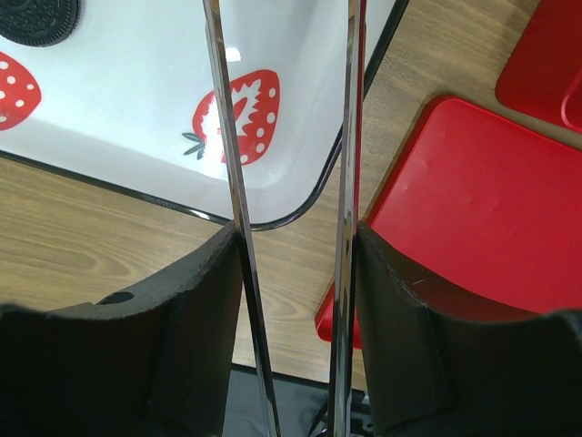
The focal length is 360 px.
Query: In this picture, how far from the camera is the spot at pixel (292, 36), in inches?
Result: 7.4 in
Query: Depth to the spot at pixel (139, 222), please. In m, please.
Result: 0.238 m
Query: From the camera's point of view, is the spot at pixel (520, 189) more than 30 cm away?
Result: No
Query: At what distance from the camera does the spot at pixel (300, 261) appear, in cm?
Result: 26.0 cm
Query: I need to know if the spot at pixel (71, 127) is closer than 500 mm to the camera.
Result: Yes
